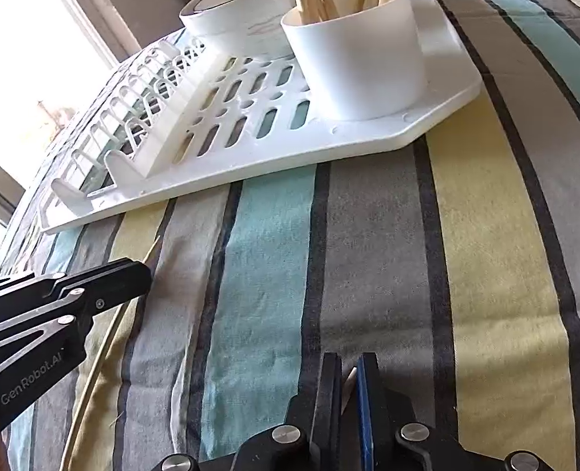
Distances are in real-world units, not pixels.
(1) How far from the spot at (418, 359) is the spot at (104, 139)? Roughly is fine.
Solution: 364mm.
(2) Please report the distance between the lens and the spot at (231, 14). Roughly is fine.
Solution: 215mm.
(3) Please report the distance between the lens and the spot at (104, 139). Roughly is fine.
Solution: 334mm.
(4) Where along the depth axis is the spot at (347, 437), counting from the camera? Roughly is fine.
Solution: 109mm.
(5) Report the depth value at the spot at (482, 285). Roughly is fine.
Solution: 120mm.
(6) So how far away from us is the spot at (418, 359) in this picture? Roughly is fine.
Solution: 114mm.
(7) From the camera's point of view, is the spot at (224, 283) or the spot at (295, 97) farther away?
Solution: The spot at (295, 97).
